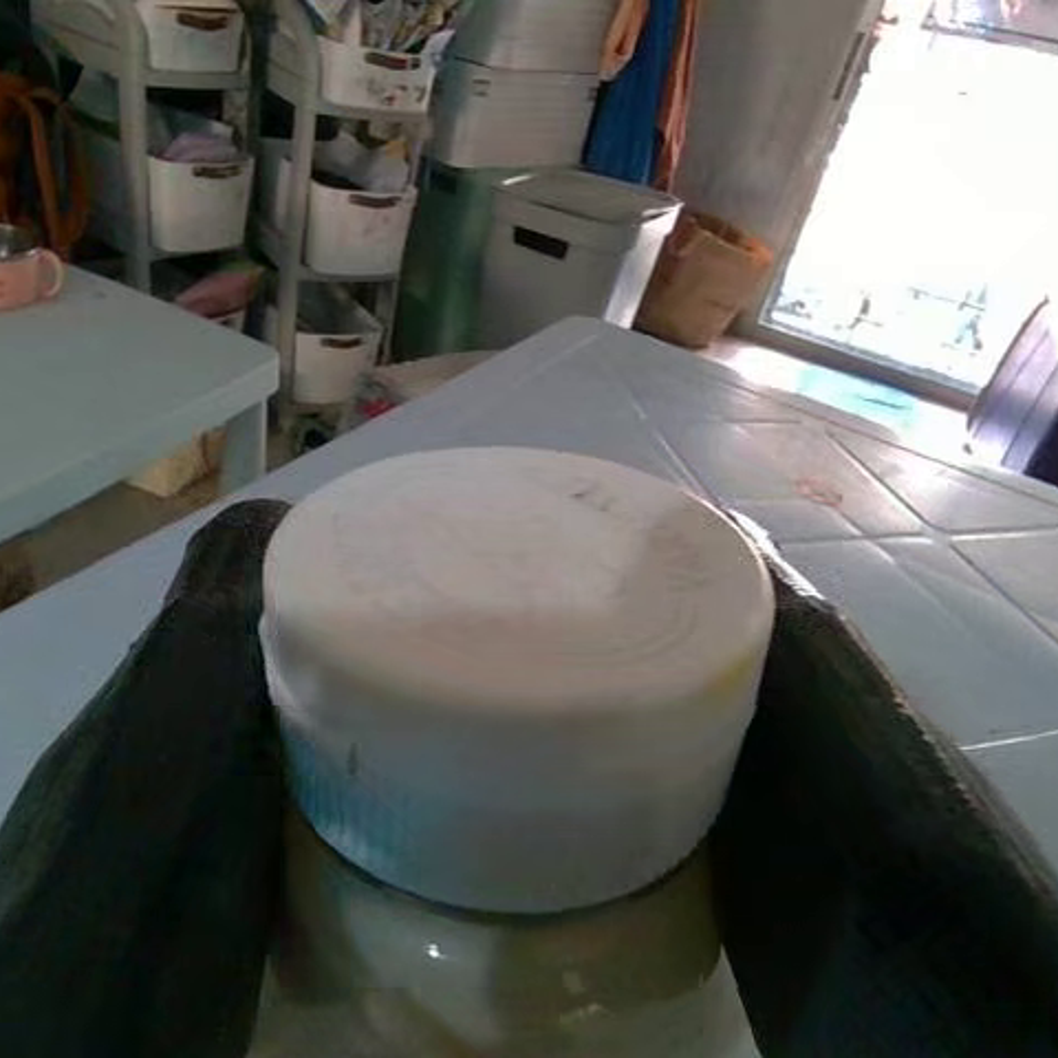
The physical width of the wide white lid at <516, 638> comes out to 3.3 cm.
